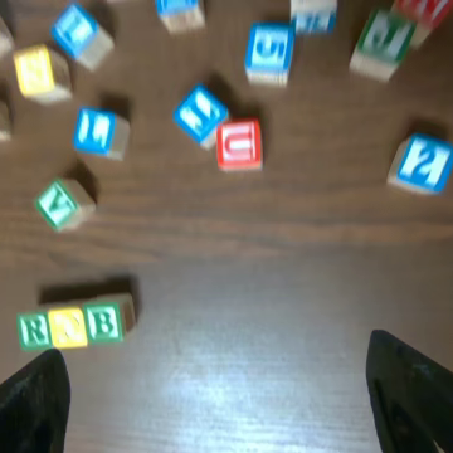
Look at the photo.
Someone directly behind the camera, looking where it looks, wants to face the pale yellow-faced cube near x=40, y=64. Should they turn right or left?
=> Left
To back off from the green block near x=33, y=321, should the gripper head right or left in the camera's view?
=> Right
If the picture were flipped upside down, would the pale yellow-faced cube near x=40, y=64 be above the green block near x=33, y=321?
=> No
